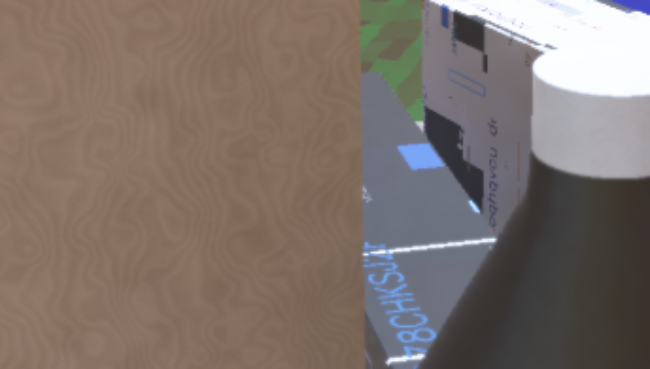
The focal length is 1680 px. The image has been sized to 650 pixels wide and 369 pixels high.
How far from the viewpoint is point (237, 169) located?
1.344 feet

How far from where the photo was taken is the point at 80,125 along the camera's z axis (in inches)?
15.58

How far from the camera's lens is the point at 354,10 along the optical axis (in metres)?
0.402

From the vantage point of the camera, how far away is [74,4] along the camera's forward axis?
1.262ft

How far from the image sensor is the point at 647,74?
0.306m

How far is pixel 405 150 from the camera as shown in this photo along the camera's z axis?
59.0 centimetres

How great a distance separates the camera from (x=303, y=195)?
417 millimetres

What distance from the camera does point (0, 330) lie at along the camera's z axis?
1.345 feet
